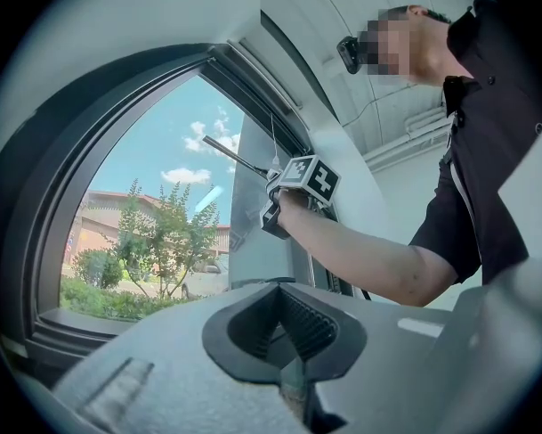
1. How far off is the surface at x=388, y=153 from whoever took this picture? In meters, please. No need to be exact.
around 1.43 m
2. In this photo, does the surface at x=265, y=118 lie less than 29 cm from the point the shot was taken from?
no
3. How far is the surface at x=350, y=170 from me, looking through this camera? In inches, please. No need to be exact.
around 24 in
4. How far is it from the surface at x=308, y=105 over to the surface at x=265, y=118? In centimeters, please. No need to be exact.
around 78 cm
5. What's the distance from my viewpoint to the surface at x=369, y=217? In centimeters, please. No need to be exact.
around 48 cm
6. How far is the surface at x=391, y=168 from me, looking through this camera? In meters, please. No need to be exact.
around 1.65 m
